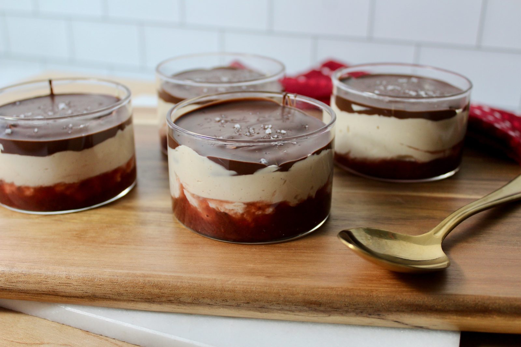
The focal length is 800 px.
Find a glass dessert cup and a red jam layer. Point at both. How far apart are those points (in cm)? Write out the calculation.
Glass dessert cup: at (251, 165), depth: about 39.4 cm
Red jam layer: at (255, 217), depth: about 40.8 cm
Difference in the image plane: about 2.7 cm
Depth difference = 40.8 - 39.4 = 1.4 cm
Straight-line distance = sqrt(difference in the image plane^2 + depth difference^2) = sqrt(2.7^2 + 1.4^2) = 3.0 cm
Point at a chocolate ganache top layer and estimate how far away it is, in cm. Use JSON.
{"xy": [251, 129], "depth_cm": 42.4}
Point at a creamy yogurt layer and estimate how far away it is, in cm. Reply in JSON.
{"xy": [246, 184], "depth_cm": 39.8}
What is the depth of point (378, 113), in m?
0.474
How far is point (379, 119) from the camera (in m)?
0.475
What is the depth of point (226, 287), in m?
0.385
